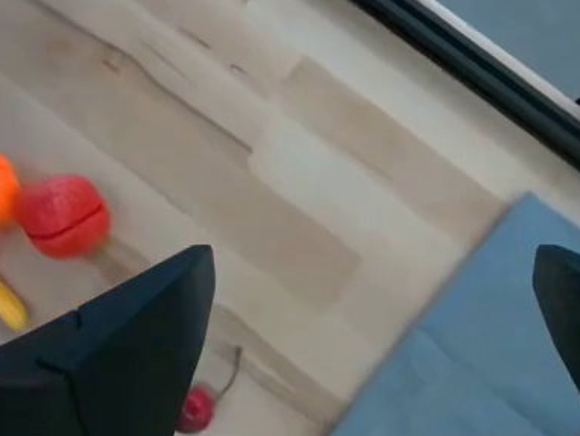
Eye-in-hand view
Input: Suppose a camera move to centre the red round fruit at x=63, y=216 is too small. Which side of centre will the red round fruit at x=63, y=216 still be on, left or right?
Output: left
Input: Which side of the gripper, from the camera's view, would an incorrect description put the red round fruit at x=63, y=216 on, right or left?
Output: right
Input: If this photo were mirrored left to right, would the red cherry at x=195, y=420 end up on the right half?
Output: yes
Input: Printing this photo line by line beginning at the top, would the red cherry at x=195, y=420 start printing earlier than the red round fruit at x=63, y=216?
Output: no
